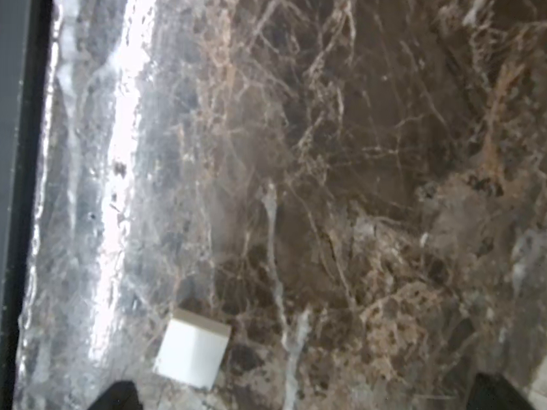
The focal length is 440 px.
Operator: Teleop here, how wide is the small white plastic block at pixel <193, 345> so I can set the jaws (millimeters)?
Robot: 17 millimeters
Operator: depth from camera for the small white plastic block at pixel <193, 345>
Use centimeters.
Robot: 12.5 centimeters
